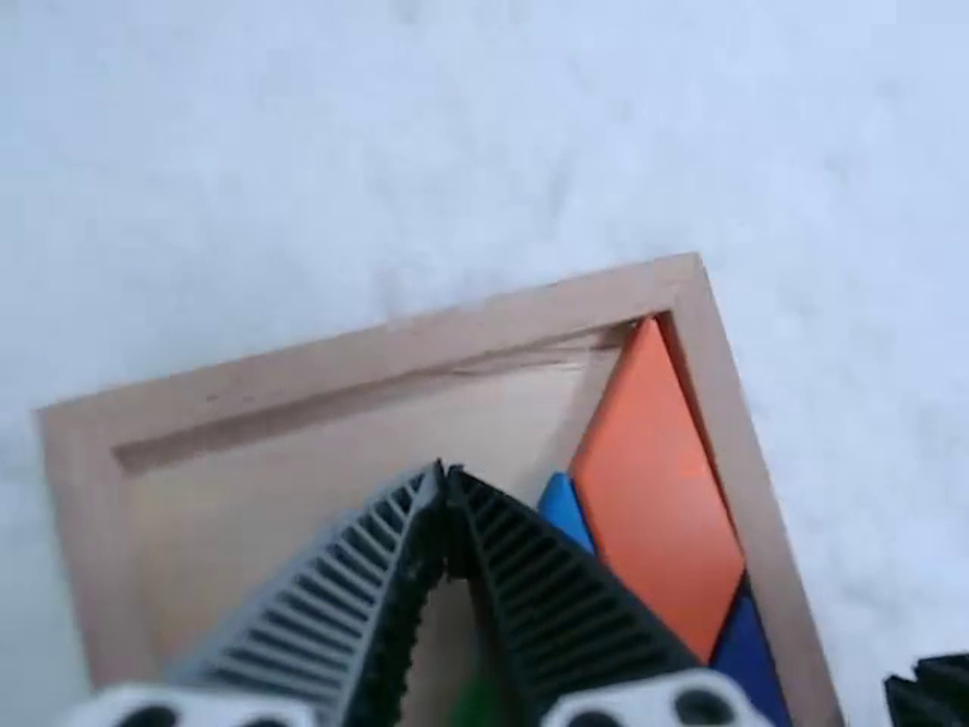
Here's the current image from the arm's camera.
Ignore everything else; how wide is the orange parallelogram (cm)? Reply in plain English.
The orange parallelogram is roughly 2.6 cm across.
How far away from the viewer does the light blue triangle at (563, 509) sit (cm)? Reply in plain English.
The camera sees the light blue triangle at (563, 509) at a depth of 12.1 cm.
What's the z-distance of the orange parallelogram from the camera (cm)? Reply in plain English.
The z-distance from the camera to the orange parallelogram is 12.3 cm.
